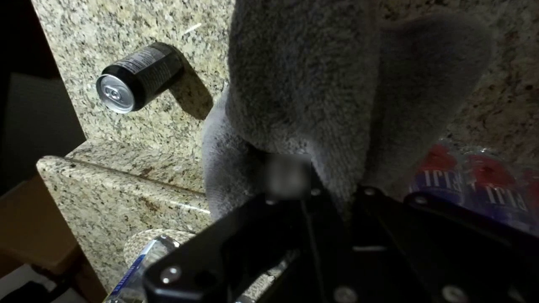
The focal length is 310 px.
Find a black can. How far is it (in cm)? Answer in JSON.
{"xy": [141, 75], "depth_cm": 39.4}
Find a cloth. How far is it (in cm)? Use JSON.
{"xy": [301, 75], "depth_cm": 14.7}
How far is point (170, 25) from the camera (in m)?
0.45
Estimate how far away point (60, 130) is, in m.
2.00
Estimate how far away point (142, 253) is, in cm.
53.1
